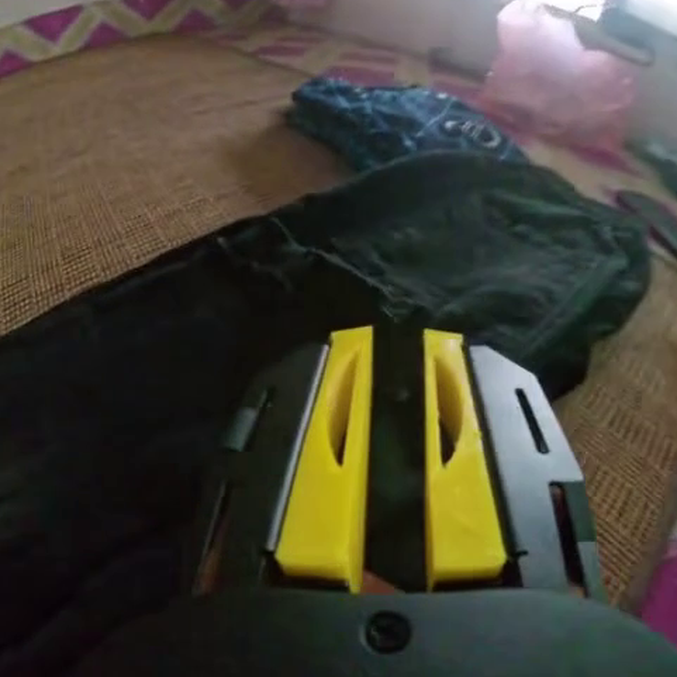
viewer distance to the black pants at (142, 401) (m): 0.24
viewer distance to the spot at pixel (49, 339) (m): 0.26
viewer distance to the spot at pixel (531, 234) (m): 0.37
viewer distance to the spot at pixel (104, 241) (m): 0.36
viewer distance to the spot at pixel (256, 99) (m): 0.67
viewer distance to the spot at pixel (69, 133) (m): 0.55
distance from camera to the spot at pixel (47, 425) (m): 0.22
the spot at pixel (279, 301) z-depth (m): 0.29
